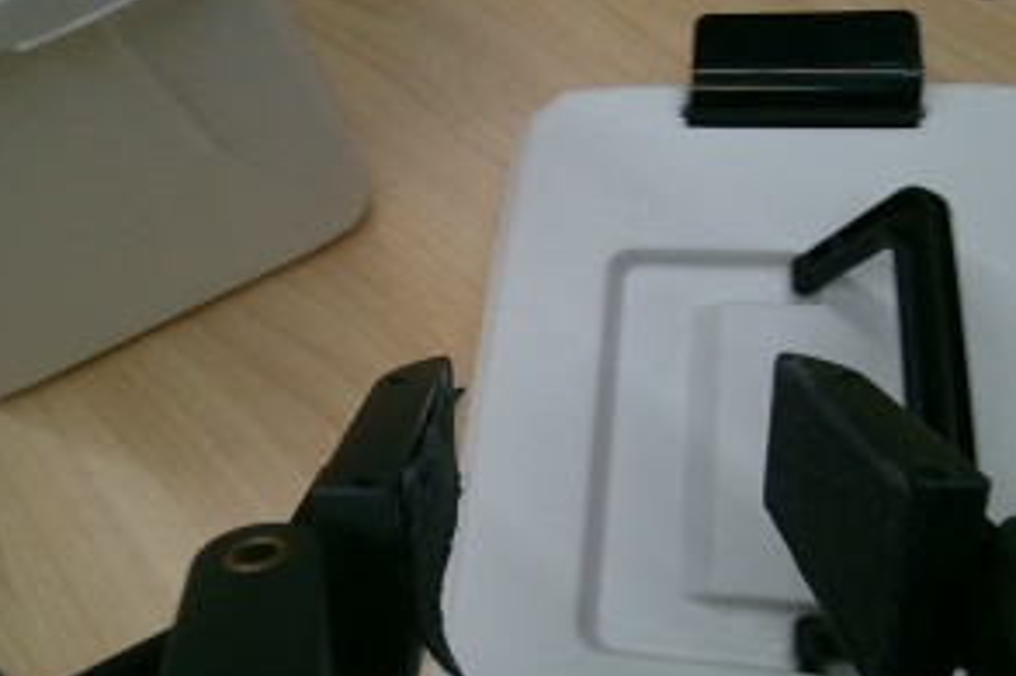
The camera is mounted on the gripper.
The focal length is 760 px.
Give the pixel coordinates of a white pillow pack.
Not visible
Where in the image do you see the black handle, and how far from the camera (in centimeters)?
x=903, y=299, 16.8 cm
